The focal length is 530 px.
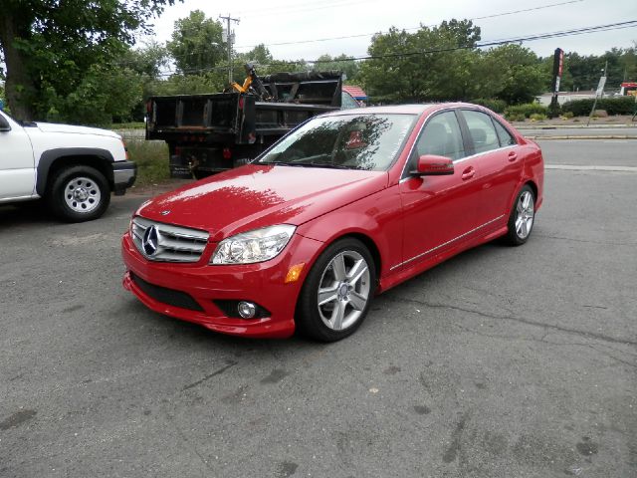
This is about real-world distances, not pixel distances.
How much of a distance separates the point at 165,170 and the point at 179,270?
8.69 meters

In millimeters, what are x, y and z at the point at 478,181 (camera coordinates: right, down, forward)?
(1428, -512, 4707)

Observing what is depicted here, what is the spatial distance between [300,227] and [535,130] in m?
32.1

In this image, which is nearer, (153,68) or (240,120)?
(240,120)

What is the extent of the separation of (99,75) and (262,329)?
8.51 metres

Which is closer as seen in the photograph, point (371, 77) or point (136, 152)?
point (136, 152)

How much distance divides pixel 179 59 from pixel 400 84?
28025mm

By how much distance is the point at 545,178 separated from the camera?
10656 millimetres

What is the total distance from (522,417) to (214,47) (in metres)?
66.5

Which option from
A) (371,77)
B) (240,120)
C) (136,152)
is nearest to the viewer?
(240,120)

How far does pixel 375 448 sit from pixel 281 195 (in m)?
1.79

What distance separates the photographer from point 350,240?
3490 millimetres

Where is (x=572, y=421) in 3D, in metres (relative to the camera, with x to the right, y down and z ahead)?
(1.27, 0.91, 2.62)

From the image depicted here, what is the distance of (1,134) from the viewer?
20.7 feet

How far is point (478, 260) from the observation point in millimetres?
5273

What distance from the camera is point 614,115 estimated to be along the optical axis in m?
43.9

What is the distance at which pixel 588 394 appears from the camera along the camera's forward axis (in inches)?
113

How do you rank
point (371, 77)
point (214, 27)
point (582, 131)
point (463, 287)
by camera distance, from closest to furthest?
point (463, 287) < point (582, 131) < point (371, 77) < point (214, 27)

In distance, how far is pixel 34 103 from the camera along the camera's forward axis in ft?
30.9

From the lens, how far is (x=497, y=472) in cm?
229

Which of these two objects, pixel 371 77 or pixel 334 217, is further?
pixel 371 77

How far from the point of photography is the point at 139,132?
2619 centimetres

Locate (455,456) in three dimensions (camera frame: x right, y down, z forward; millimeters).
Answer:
(622, 989, 2395)
